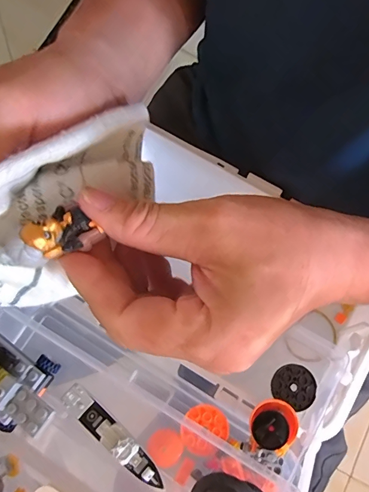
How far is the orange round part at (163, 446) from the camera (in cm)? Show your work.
Opposite edges: (165, 428), (165, 468)
Physical size ≈ 2.7 cm
Apparent size = 468 - 428 = 40 px
Focal length ≈ 390 px
Distance from the camera = focal length × physical size / apparent size = 390 × 2.7 / 40 = 26.3 cm
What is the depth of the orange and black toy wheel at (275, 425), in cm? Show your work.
Opposite edges: (277, 399), (277, 453)
Physical size ≈ 3.5 cm
Apparent size = 453 - 399 = 54 px
Distance from the camera = focal length × physical size / apparent size = 390 × 3.5 / 54 = 25.3 cm
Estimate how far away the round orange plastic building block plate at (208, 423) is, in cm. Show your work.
Opposite edges: (204, 403), (204, 456)
Physical size ≈ 3.5 cm
Apparent size = 456 - 403 = 53 px
Distance from the camera = focal length × physical size / apparent size = 390 × 3.5 / 53 = 25.8 cm
